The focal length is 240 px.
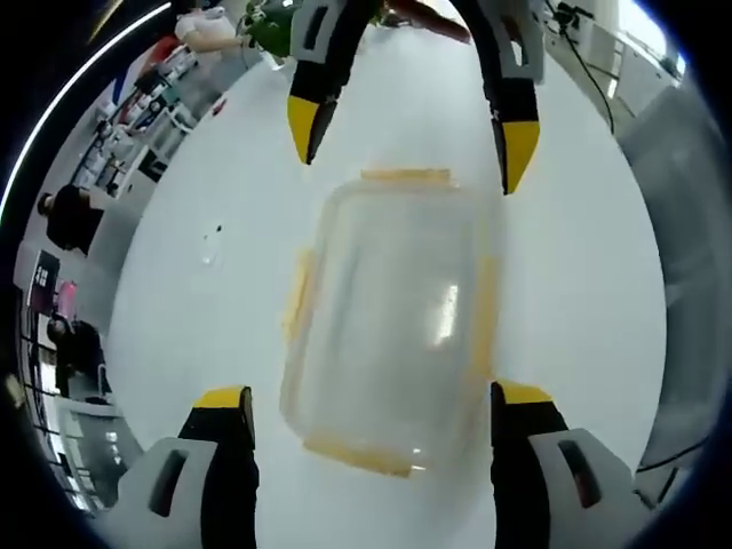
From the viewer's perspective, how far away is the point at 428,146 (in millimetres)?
246

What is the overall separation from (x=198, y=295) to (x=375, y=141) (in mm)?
320

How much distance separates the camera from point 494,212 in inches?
7.88

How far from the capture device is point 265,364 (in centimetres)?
21.7

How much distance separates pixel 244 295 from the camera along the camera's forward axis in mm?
252

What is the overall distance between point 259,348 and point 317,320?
0.249 feet

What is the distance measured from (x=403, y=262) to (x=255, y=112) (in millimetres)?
529

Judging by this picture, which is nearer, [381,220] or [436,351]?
[436,351]

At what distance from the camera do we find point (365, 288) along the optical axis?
0.698 ft

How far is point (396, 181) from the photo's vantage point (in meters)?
0.241

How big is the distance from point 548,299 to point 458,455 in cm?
14.7

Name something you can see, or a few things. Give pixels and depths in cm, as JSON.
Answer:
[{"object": "white desk", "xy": [205, 285], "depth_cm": 28.2}]

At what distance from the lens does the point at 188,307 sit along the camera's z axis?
28.3cm

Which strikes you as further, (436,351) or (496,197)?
(496,197)

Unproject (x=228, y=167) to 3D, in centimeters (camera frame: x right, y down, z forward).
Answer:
(-27.2, -20.5, 36.7)

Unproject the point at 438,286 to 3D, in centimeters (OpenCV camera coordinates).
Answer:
(5.5, 0.9, 19.5)

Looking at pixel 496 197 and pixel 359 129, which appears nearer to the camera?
pixel 496 197

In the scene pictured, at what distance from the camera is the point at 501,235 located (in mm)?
192
